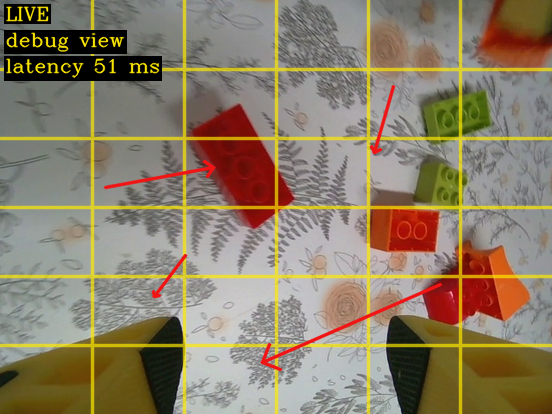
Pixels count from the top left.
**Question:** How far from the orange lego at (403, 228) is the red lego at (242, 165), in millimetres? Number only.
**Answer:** 129

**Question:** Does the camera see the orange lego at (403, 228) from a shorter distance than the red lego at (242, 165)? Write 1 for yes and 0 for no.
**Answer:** 0

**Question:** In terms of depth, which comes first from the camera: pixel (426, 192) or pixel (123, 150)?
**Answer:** pixel (123, 150)

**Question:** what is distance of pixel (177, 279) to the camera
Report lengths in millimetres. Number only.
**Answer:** 200

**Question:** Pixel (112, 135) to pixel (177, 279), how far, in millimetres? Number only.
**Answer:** 88

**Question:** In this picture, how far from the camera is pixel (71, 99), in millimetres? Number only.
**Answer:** 173

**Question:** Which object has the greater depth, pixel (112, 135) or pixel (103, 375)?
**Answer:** pixel (112, 135)

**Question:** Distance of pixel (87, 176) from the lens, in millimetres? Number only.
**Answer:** 178

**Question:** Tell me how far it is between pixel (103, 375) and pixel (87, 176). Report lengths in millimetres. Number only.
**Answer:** 142

